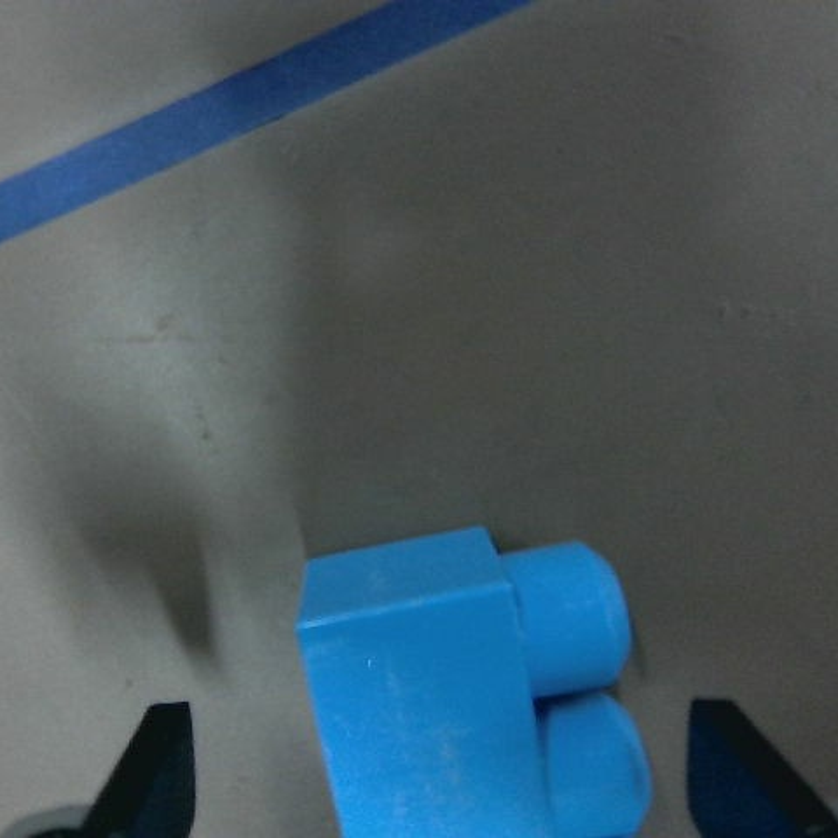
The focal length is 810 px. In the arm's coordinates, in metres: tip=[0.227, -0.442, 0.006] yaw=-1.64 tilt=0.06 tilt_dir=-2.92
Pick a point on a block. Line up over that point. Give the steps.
Block: at (447, 680)
Spot straight below the gripper: (444, 712)
Error right in the image ~ -0.001 m
Error up in the image ~ 0.017 m
Image right, in the arm's axes = (cos(yaw), sin(yaw)) = (cos(-1.64), sin(-1.64)) = (-0.069, -0.998)
Image up, in the arm's axes = (-sin(yaw), cos(yaw)) = (0.998, -0.069)
Move = error right * image right + error up * image up = -0.001 * (-0.069, -0.998) + 0.017 * (0.998, -0.069) = (0.017, 0.000) m
Target = tip + move = (0.227, -0.442) + (0.017, 0.000) = (0.244, -0.442) m
Distance to move = sqrt(0.017**2 + 0.000**2) = 0.017 m
Lined up before the move (within 0.02 m)? 0.017 < 0.02, so yes
